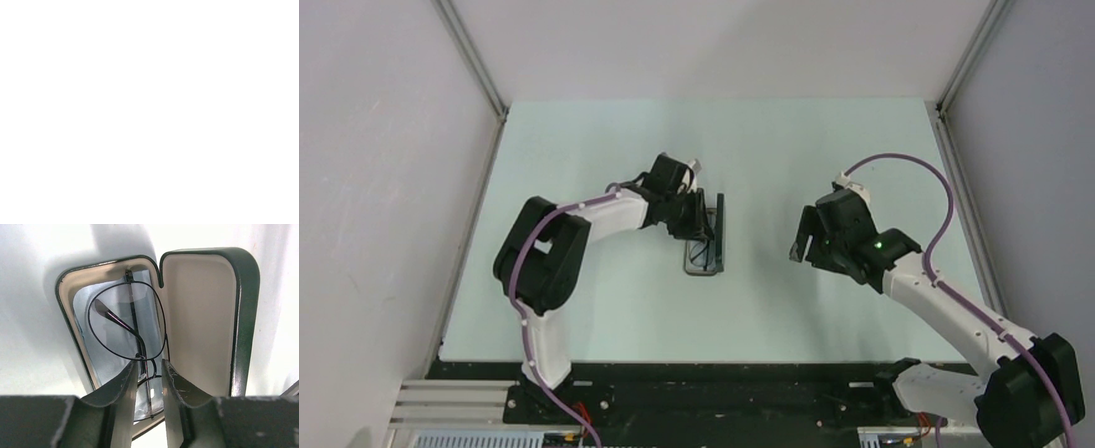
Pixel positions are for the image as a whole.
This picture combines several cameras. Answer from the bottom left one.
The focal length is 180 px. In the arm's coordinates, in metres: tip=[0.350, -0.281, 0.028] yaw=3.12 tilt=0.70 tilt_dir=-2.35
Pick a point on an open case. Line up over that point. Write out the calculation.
Open case: at (205, 317)
Going straight down, the gripper lands at: (145, 356)
Offset right in the image ≈ 0.010 m
Offset up in the image ≈ 0.045 m
Image right, in the arm's axes = (cos(yaw), sin(yaw)) = (cos(3.12), sin(3.12)) = (-1.000, 0.022)
Image up, in the arm's axes = (-sin(yaw), cos(yaw)) = (-0.022, -1.000)
Move = offset right × image right + offset up × image up = 0.010 × (-1.000, 0.022) + 0.045 × (-0.022, -1.000) = (-0.011, -0.045) m
New position = tip + move = (0.350, -0.281) + (-0.011, -0.045) = (0.339, -0.326) m
Distance to move = √((-0.011)² + (-0.045)²) = 0.046 m
Lined up already (within 0.02 m)? 0.046 ≥ 0.02, so no
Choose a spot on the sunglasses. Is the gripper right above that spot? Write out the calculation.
Sunglasses: at (127, 319)
Going straight down, the gripper lands at: (145, 356)
Offset right in the image ≈ -0.013 m
Offset up in the image ≈ 0.033 m
Image right, in the arm's axes = (cos(yaw), sin(yaw)) = (cos(3.12), sin(3.12)) = (-1.000, 0.022)
Image up, in the arm's axes = (-sin(yaw), cos(yaw)) = (-0.022, -1.000)
Move = offset right × image right + offset up × image up = -0.013 × (-1.000, 0.022) + 0.033 × (-0.022, -1.000) = (0.012, -0.033) m
New position = tip + move = (0.350, -0.281) + (0.012, -0.033) = (0.362, -0.314) m
Distance to move = √(0.012² + (-0.033)²) = 0.035 m
Lined up (within 0.02 m)? 0.035 ≥ 0.02, so no
